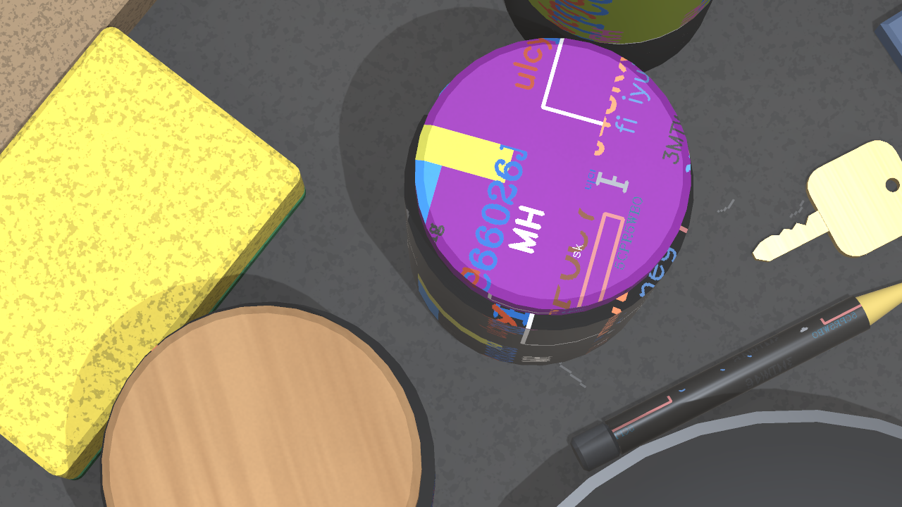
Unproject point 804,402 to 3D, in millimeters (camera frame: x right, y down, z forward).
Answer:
(96, 41, 607)

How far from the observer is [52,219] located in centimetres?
58.2

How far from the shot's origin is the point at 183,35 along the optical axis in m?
0.621

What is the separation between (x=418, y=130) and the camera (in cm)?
52.4

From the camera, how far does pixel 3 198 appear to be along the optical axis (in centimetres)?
58.3

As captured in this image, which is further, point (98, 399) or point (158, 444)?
point (98, 399)

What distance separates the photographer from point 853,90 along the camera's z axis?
2.034 feet

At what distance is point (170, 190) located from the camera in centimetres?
58.3

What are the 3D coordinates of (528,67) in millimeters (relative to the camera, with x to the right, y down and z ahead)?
(18, -42, 507)

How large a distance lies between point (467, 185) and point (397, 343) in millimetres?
115

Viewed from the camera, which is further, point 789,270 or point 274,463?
point 789,270

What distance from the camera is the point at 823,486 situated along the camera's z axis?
0.579 meters

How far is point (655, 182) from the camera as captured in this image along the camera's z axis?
0.503 meters

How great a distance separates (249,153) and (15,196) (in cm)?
6.2

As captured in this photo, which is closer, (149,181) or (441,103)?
(441,103)

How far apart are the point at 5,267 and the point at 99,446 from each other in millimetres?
54

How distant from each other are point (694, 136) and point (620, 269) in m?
0.127
